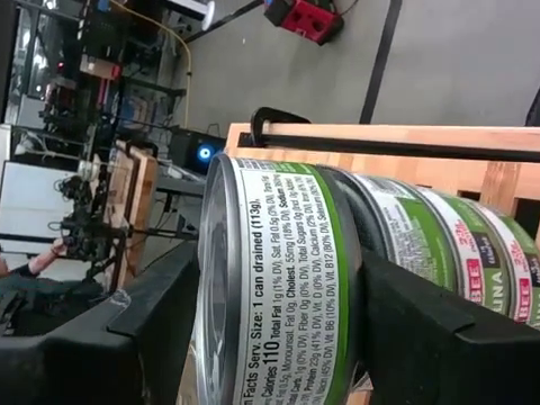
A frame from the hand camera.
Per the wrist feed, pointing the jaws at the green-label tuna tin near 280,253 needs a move up.
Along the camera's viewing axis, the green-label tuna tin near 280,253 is 8.3 cm out.
